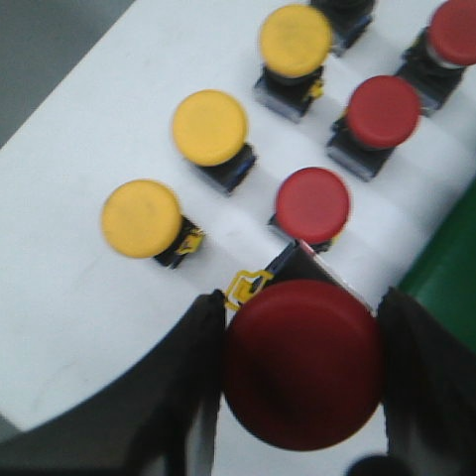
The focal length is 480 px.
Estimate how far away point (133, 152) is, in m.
0.315
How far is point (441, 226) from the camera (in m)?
0.255
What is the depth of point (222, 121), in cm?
24.3
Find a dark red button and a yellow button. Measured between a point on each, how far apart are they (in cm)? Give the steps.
Dark red button: pixel (464, 29), depth ≈ 25.5 cm
Yellow button: pixel (295, 42), depth ≈ 25.1 cm
Offset across the image ≈ 8.9 cm
Depth offset = 25.5 − 25.1 = 0.4 cm
Total distance = √(offset across the image² + depth offset²) = √(8.9² + 0.4²) = 8.9 cm
